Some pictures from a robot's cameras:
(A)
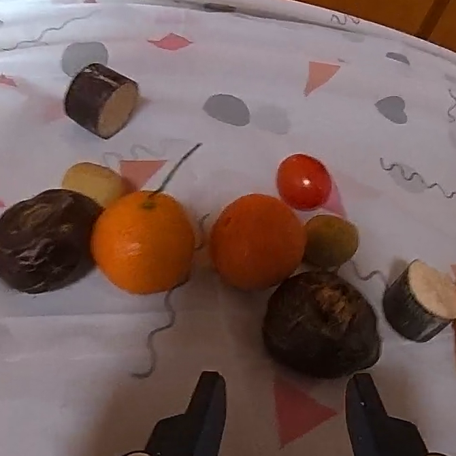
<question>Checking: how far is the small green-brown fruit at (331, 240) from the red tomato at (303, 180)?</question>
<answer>3.8 centimetres</answer>
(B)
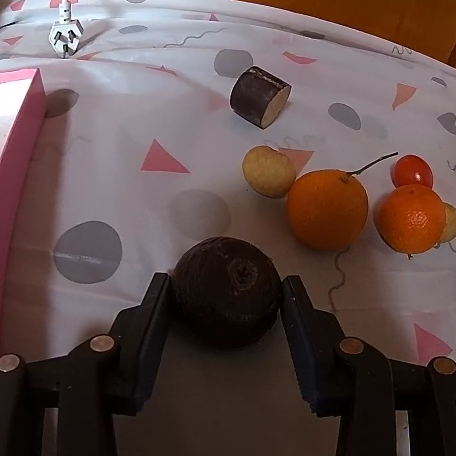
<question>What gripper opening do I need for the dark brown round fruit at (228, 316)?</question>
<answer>4.0 centimetres</answer>
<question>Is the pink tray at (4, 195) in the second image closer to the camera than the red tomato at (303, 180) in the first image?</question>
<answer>Yes</answer>
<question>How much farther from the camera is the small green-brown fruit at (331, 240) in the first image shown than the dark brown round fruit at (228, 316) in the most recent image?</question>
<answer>8.7 centimetres</answer>
